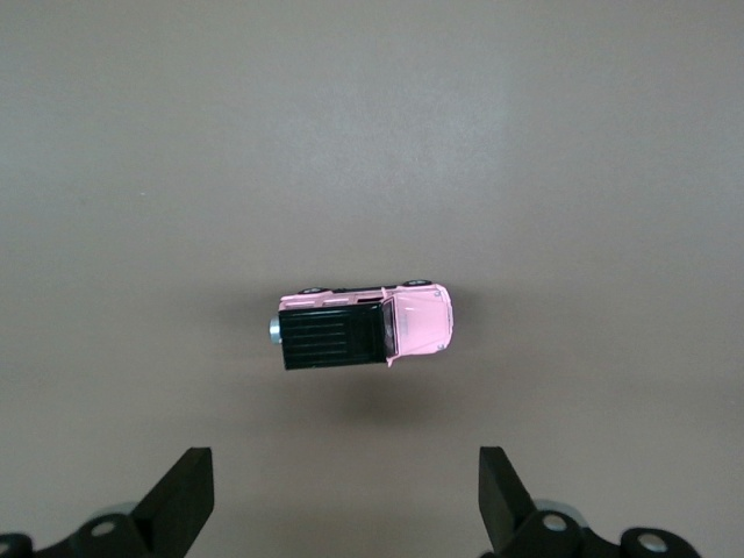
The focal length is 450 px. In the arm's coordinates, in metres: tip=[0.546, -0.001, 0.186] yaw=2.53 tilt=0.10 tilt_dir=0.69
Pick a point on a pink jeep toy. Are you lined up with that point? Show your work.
Pink jeep toy: pixel (370, 324)
Where the gripper would land: (366, 335)
Offset right in the image ~ 0.003 m
Offset up in the image ~ 0.007 m
Image right, in the arm's axes = (cos(yaw), sin(yaw)) = (cos(2.53), sin(2.53)) = (-0.819, 0.574)
Image up, in the arm's axes = (-sin(yaw), cos(yaw)) = (-0.574, -0.819)
Move = offset right * image right + offset up * image up = 0.003 * (-0.819, 0.574) + 0.007 * (-0.574, -0.819) = (-0.006, -0.004) m
New position = tip + move = (0.546, -0.001) + (-0.006, -0.004) = (0.540, -0.005) m
Distance to move = sqrt((-0.006)**2 + (-0.004)**2) = 0.007 m
Lined up (within 0.02 m)? 0.007 < 0.02, so yes
